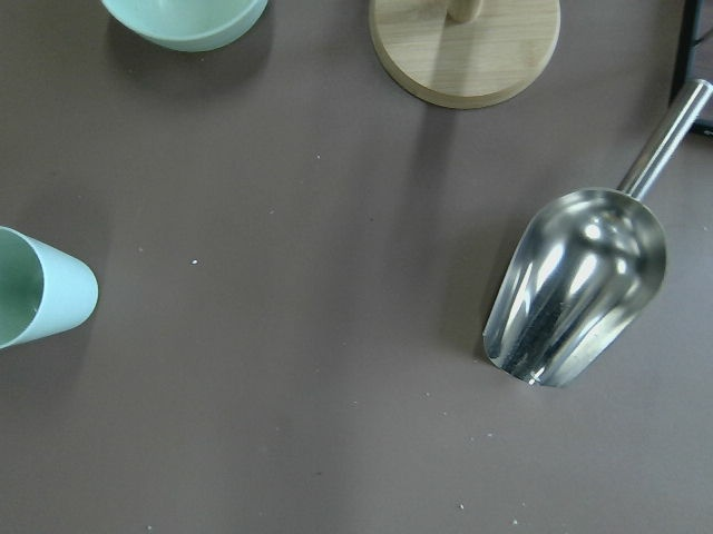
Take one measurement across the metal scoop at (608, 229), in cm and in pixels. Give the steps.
Actual span ≈ 8.4 cm
Edge pixels: (570, 193), (661, 279)
Span in the image = √((661 − 570)² + (279 − 193)²) = 125 px
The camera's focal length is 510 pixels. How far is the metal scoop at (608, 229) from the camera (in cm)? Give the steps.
Distance from the camera = focal length × actual span ÷ span in the image = 510 × 8.4 ÷ 125 = 34.3 cm
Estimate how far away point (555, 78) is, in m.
0.407
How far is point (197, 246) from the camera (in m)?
0.400
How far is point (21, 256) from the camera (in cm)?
37.2
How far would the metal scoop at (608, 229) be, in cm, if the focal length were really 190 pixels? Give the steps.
Distance from the camera = focal length × actual span ÷ span in the image = 190 × 8.4 ÷ 125 = 12.8 cm
